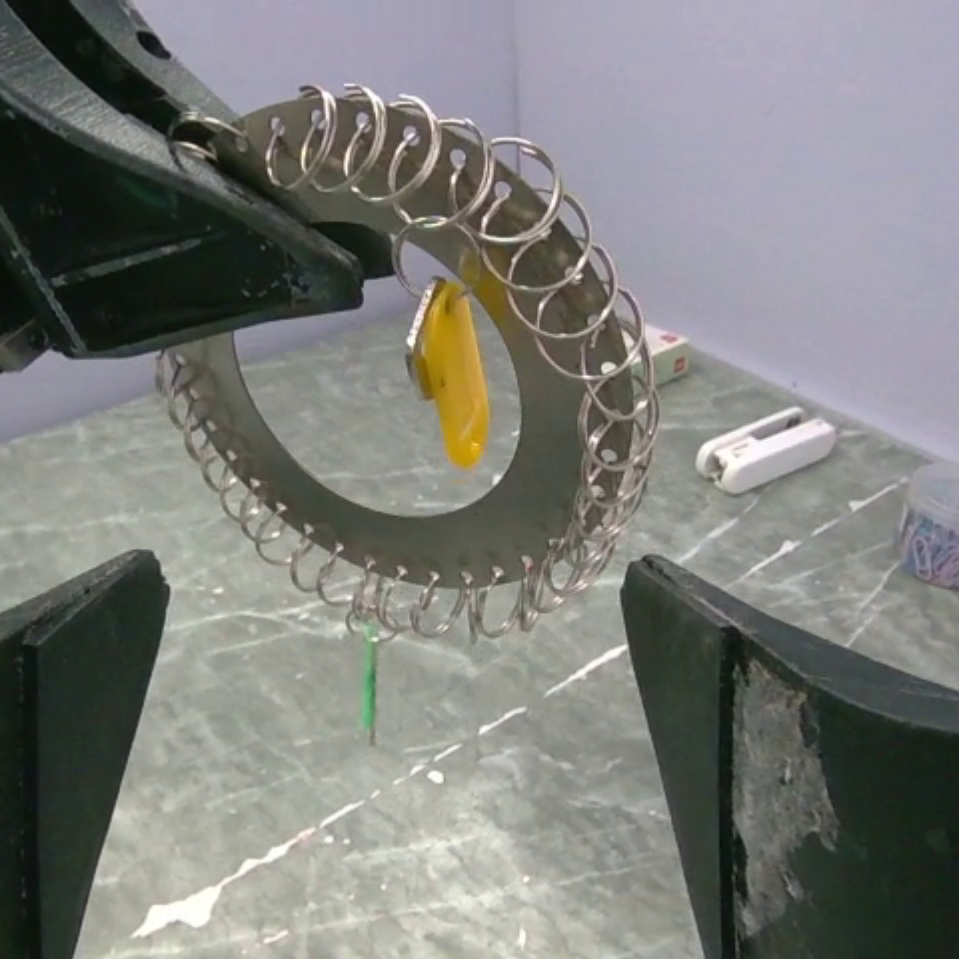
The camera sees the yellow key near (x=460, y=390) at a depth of 0.171 m.
